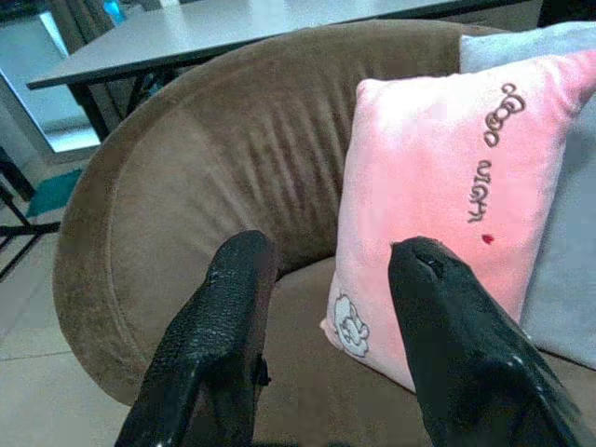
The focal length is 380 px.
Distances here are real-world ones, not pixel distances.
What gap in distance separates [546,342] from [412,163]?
30.5 cm

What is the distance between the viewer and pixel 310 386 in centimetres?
53.7

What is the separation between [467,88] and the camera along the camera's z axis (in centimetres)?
40.0

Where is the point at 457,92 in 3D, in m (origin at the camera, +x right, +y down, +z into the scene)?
(0.163, -0.138, 0.406)

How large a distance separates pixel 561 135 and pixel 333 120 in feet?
1.195

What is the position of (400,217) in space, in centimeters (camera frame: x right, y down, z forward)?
(11.0, -0.6, 43.8)

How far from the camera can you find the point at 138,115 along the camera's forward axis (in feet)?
1.989

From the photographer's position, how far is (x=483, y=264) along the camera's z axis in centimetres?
39.7

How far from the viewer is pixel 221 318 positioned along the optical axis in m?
0.063

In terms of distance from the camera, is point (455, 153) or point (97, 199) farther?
point (97, 199)

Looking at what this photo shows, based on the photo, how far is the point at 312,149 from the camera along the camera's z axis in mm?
659

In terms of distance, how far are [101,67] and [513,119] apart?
0.793 m

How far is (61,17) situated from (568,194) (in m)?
1.912

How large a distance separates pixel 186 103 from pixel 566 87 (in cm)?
50.7

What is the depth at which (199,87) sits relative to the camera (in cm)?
62.5

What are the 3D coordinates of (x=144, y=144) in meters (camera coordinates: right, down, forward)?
(-0.236, -0.115, 0.561)

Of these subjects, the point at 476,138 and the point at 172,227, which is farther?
the point at 172,227

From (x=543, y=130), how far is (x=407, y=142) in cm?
12.9

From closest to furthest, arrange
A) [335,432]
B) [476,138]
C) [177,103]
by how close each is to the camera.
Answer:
[476,138], [335,432], [177,103]

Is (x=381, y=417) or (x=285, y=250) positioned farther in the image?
(x=285, y=250)

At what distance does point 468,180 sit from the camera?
389 millimetres

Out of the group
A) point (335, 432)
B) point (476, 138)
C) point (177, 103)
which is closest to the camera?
point (476, 138)

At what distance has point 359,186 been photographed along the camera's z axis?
480 millimetres
